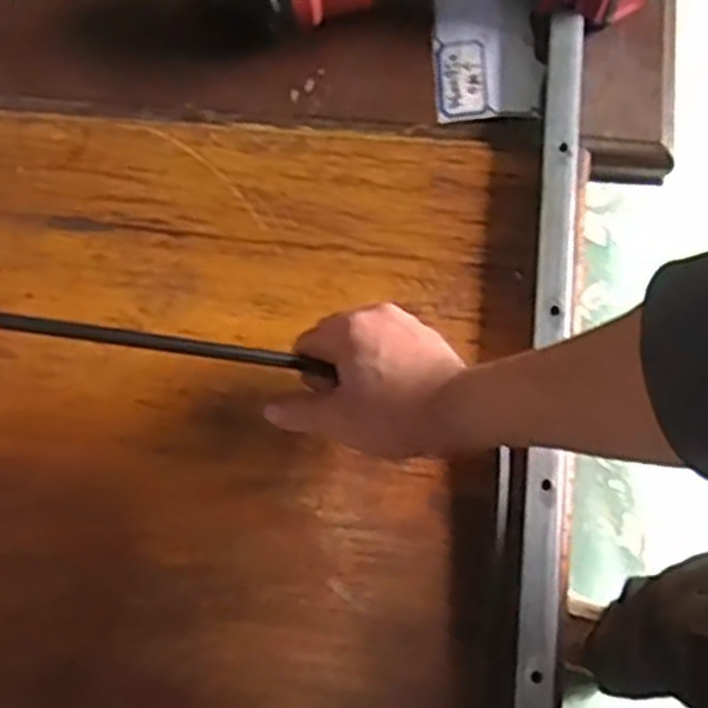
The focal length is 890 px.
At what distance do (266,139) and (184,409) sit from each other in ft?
0.749

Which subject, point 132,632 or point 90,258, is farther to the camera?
point 90,258

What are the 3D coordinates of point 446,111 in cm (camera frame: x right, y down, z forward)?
(7.7, -19.6, 73.0)

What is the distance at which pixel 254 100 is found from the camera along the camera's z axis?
74.8 cm

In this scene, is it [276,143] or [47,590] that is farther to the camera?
[276,143]

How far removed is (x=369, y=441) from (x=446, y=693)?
8.29 inches

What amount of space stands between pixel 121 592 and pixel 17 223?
30.8cm

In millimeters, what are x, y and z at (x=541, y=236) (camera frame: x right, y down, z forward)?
(142, -88, 666)

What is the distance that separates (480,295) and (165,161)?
275 mm

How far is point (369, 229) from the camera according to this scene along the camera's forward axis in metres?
0.705

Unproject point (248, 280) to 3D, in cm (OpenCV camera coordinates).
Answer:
(-8.1, -5.6, 70.7)

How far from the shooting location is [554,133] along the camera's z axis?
2.258 ft

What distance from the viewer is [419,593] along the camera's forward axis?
2.085 feet

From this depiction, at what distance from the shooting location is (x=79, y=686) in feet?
2.084

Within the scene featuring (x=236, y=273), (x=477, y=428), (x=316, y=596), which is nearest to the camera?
(x=477, y=428)

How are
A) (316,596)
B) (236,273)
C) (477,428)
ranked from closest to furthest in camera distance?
1. (477,428)
2. (316,596)
3. (236,273)

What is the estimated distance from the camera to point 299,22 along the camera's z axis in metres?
0.722

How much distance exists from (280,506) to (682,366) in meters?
0.342

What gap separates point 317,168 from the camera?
723 millimetres

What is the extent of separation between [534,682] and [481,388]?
22.2cm

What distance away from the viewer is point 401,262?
695 millimetres

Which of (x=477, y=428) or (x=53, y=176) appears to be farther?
(x=53, y=176)

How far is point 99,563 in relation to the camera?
2.163 feet
